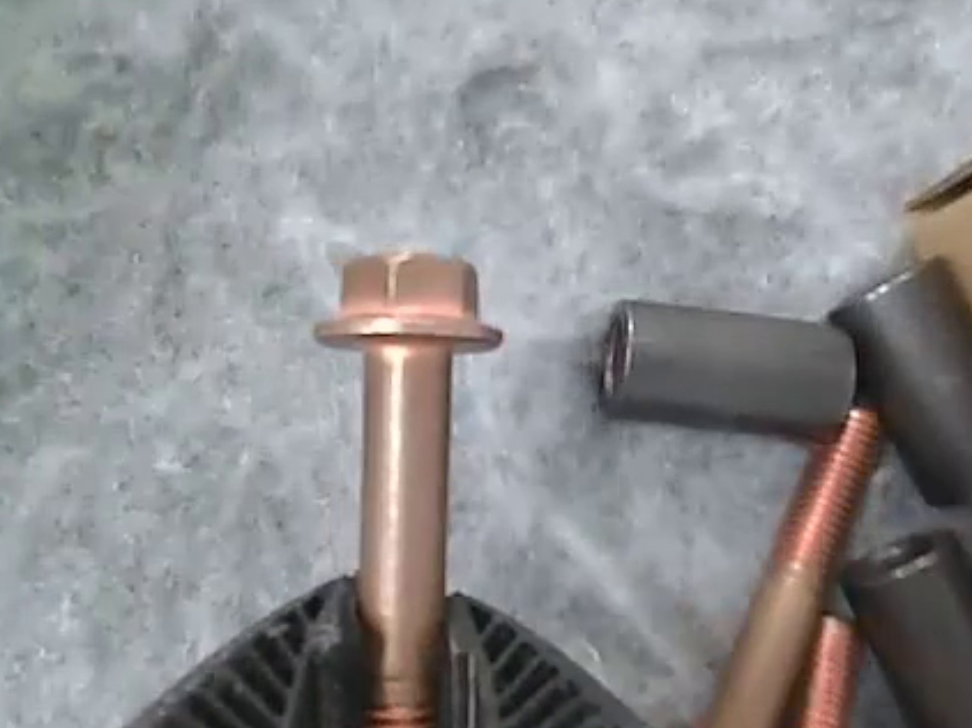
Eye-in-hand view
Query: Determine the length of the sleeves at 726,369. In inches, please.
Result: 1.6in
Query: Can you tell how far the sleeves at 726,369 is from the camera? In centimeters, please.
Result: 16.3cm
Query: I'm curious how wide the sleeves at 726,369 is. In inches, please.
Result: 0.7in
